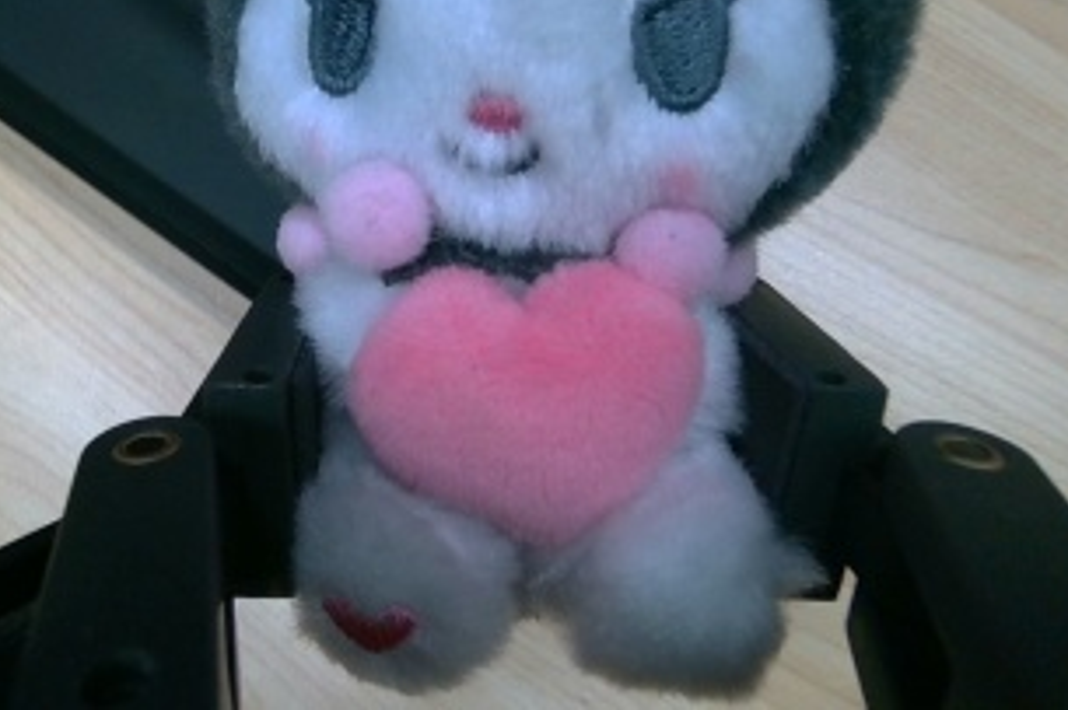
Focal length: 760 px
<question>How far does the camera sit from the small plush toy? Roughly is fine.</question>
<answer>3 inches.</answer>
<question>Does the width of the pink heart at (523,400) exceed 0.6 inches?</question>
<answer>Yes.</answer>
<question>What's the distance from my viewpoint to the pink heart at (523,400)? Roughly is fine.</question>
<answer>3 inches.</answer>
